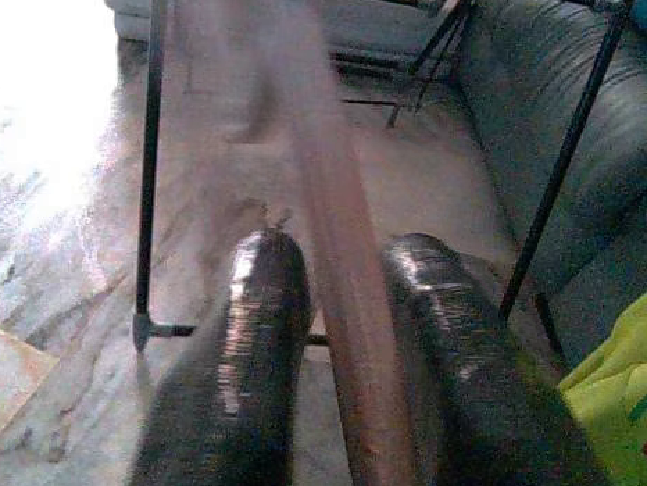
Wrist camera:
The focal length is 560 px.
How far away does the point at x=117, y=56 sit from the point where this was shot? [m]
1.167

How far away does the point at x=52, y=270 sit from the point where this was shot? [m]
0.806

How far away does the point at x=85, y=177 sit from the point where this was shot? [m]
0.932

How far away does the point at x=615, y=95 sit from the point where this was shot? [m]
0.791

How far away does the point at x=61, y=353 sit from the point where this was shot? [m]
0.734

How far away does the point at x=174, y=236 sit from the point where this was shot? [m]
0.896

